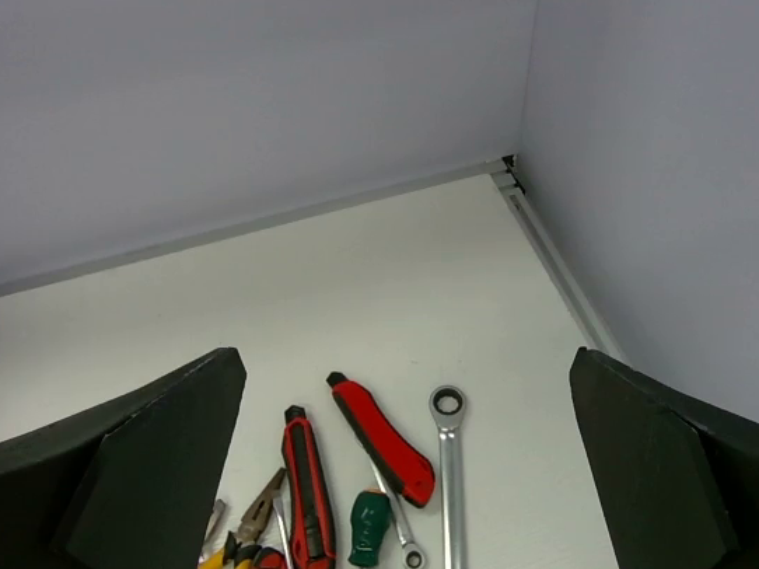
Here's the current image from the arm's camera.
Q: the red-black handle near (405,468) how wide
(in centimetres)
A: Around 3.1cm
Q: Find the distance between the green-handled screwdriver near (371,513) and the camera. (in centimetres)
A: Around 45.6cm
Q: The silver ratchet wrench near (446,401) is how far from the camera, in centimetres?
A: Around 54.2cm
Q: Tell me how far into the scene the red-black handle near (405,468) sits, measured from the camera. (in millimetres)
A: Around 481mm
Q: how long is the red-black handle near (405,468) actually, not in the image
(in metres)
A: Around 0.152m
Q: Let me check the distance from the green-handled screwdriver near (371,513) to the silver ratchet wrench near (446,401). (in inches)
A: Around 5.2in
